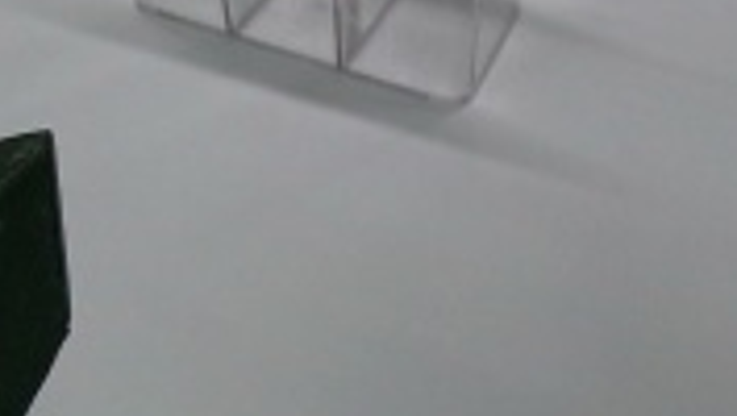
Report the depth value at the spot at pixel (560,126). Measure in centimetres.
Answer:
27.2cm
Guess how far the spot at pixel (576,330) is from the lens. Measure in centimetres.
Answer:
22.9cm
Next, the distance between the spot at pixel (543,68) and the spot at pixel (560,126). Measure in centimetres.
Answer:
2.6cm
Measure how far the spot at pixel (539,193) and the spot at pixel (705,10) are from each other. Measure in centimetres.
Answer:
10.4cm
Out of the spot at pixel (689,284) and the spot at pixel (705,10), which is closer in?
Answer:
the spot at pixel (689,284)
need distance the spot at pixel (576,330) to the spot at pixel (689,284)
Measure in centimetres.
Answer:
3.3cm
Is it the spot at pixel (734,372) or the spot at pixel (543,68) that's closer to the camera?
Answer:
the spot at pixel (734,372)
